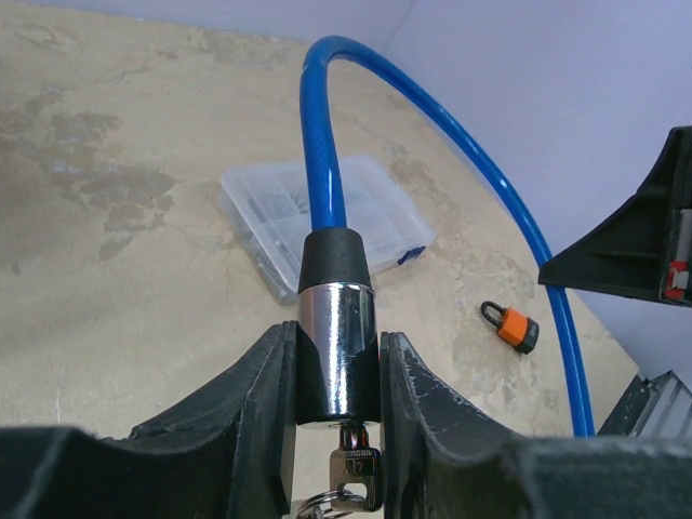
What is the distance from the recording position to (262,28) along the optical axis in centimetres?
70.3

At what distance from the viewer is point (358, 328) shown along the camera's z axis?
0.435 ft

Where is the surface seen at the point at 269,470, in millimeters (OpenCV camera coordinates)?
(-14, 39, 85)

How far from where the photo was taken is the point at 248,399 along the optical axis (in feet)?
0.28

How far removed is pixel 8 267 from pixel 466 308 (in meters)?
0.43

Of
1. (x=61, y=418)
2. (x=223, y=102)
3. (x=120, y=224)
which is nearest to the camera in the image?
(x=61, y=418)

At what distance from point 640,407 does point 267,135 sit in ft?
1.93

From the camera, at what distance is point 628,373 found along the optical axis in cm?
61.3

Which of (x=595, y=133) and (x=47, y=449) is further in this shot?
(x=595, y=133)

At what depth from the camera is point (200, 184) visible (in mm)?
459

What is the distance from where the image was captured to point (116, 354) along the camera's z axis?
32.4 centimetres

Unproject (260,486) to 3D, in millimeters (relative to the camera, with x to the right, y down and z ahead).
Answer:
(-14, 38, 78)

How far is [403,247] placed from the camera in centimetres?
47.7

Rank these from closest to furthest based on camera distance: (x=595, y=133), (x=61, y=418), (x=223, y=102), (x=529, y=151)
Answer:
(x=61, y=418) → (x=223, y=102) → (x=595, y=133) → (x=529, y=151)

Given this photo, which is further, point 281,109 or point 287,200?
point 281,109

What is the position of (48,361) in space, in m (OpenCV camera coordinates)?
(-0.190, 0.065, 0.302)

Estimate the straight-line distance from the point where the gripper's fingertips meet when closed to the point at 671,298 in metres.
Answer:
0.20

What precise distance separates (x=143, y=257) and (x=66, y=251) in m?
0.05

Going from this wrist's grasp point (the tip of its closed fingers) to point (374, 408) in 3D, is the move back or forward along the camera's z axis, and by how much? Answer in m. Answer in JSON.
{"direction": "back", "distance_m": 0.024}

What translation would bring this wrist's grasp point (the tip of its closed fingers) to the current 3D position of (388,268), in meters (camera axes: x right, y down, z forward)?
(0.048, -0.015, 0.363)

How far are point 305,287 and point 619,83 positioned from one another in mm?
663

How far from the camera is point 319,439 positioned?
354mm

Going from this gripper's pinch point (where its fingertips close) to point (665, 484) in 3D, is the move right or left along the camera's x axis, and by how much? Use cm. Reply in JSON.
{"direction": "right", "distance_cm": 2.3}

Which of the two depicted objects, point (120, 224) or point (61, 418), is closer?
point (61, 418)

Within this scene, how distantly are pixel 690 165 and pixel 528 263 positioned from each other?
0.43m

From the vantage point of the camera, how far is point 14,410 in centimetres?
27.8

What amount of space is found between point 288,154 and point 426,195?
206mm
